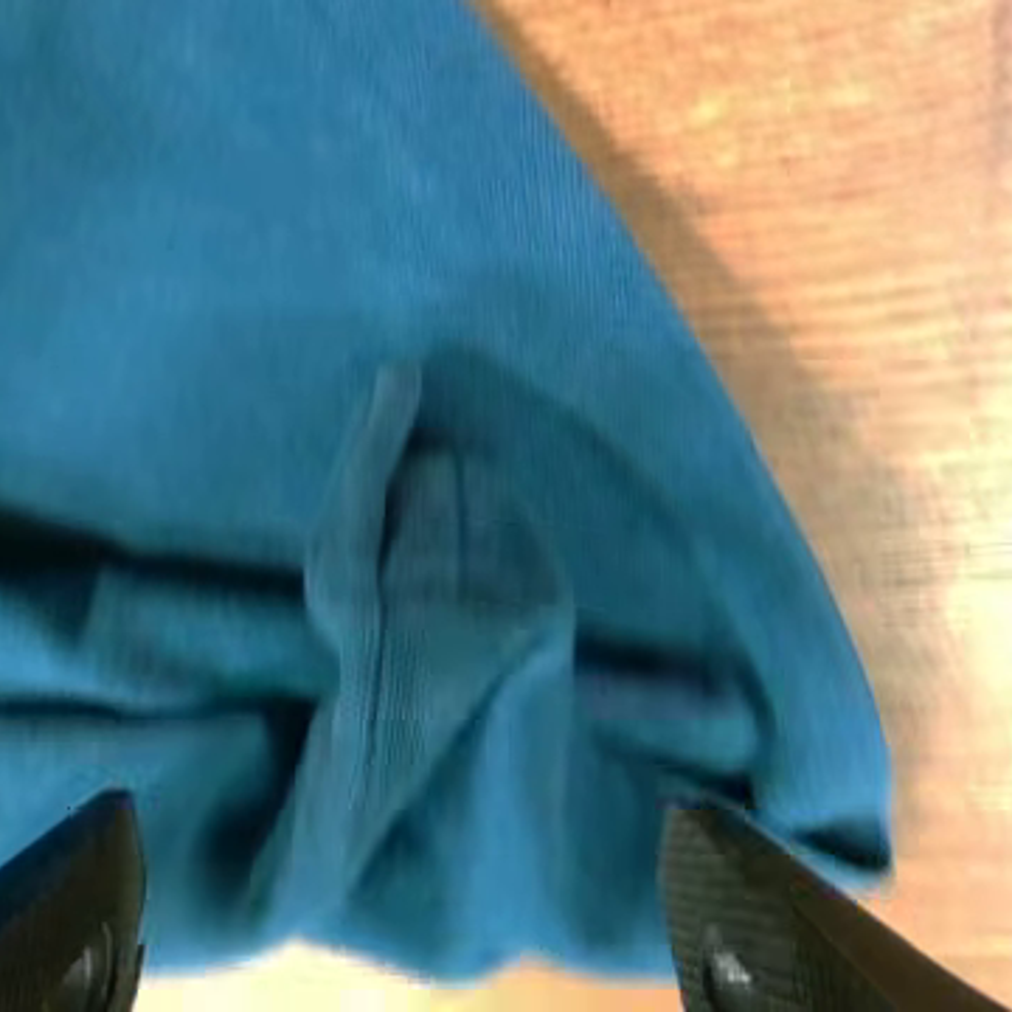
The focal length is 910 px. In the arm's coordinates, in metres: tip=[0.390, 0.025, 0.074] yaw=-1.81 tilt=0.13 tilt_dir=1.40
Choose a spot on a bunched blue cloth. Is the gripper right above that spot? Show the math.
Bunched blue cloth: pixel (378, 566)
Spot straight below the gripper: (478, 518)
Offset right in the picture ≈ -0.017 m
Offset up in the picture ≈ -0.009 m
Picture right, in the arm's axes = (cos(yaw), sin(yaw)) = (cos(-1.81), sin(-1.81)) = (-0.237, -0.972)
Picture up, in the arm's axes = (-sin(yaw), cos(yaw)) = (0.972, -0.237)
Move = offset right × picture right + offset up × picture up = -0.017 × (-0.237, -0.972) + (-0.009) × (0.972, -0.237) = (-0.005, 0.019) m
Target = tip + move = (0.390, 0.025) + (-0.005, 0.019) = (0.385, 0.044) m
Length of the move = √((-0.005)² + 0.019²) = 0.01965 m
Lined up (within 0.02 m)? 0.01965 < 0.02, so yes
